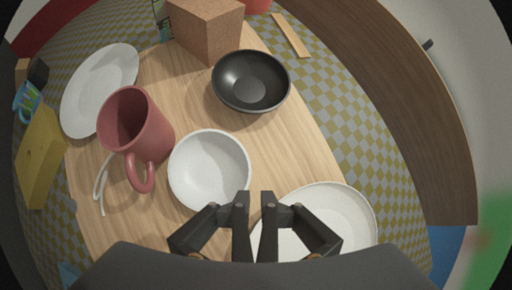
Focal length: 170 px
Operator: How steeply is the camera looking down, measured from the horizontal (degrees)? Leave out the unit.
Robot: 72
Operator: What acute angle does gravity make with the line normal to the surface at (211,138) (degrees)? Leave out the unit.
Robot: 58
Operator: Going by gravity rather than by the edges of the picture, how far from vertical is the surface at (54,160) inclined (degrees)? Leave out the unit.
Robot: 0
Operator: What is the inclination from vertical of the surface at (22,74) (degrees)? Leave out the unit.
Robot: 0
